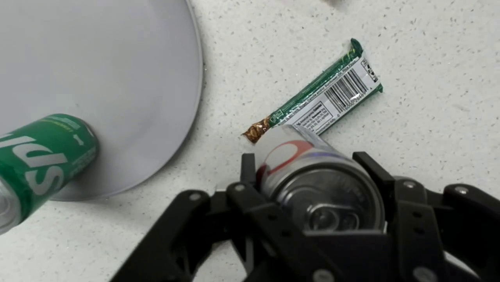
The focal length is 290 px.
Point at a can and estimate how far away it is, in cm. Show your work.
Pixel: (49, 149)
Opposite edges: (5, 134), (55, 193)
Apparent size = √((55 − 5)² + (193 − 134)²) = 77 px
True size ≈ 5.4 cm
Distance from the camera = focal length × true size ÷ apparent size = 290 × 5.4 ÷ 77 = 20.3 cm
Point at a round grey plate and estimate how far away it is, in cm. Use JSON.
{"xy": [101, 64], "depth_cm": 25.6}
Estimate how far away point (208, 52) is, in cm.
26.0
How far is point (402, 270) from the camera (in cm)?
7.3
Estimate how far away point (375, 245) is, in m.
0.09
